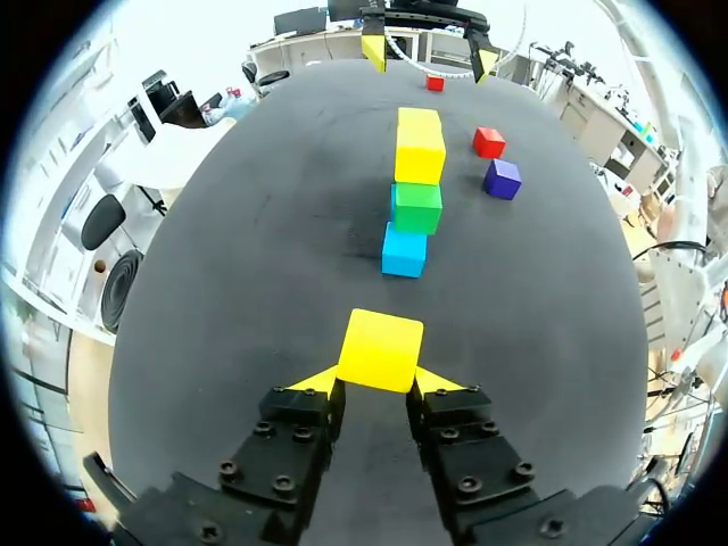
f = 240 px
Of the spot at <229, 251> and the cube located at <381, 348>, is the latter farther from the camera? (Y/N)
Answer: N
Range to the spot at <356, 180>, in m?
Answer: About 0.241 m
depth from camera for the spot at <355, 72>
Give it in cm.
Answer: About 42.4 cm
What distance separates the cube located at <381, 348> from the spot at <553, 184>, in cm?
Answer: About 32.7 cm
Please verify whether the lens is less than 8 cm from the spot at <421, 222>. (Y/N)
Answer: N
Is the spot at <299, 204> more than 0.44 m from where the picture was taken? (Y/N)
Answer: N
